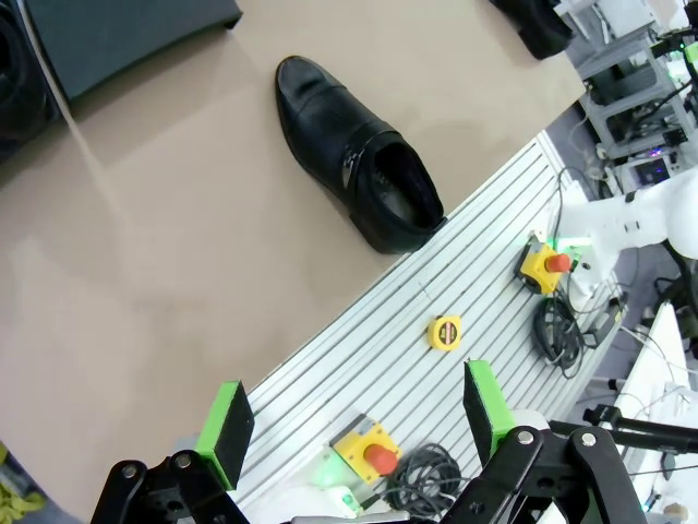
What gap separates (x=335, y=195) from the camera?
46.7 centimetres

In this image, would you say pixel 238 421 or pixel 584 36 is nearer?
pixel 238 421

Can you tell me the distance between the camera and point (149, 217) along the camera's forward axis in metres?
0.380

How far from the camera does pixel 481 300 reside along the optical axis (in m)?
0.723

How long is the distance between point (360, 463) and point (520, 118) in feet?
2.061

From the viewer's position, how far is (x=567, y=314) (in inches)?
30.80

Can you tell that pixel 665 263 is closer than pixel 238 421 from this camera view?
No

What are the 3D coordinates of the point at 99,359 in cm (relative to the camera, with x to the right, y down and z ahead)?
(-26.1, 9.4, 34.7)

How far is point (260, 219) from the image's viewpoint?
42.9cm

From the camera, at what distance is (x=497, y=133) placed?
0.592 m

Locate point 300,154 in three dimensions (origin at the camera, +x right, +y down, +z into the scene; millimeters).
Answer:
(-58, -131, 441)

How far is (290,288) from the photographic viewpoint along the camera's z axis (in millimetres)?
438

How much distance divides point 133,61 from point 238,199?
19.3 centimetres

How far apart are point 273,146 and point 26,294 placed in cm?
32.7

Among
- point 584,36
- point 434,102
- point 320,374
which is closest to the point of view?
point 434,102

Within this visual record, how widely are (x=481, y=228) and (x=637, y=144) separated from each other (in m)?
2.099

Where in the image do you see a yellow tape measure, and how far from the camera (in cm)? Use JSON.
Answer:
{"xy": [444, 332], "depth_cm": 66.1}

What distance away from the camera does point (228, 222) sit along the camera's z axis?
1.362 ft
